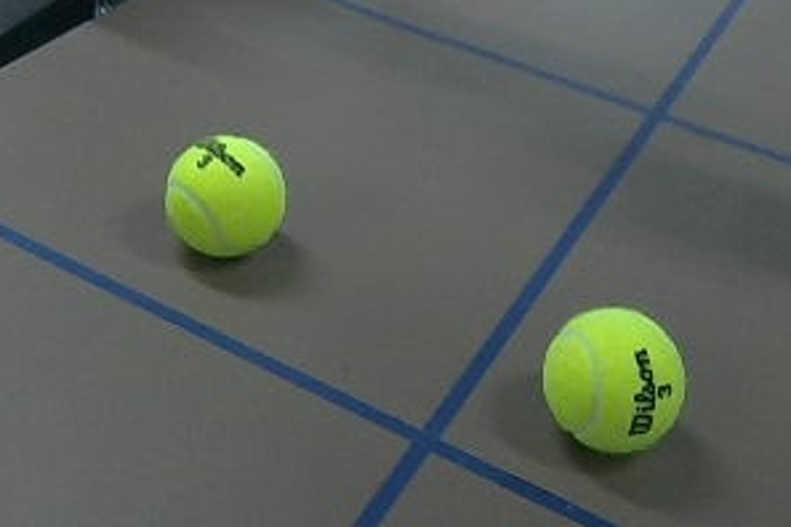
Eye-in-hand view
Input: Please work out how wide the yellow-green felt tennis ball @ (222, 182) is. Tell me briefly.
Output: I'd estimate 7.3 centimeters.
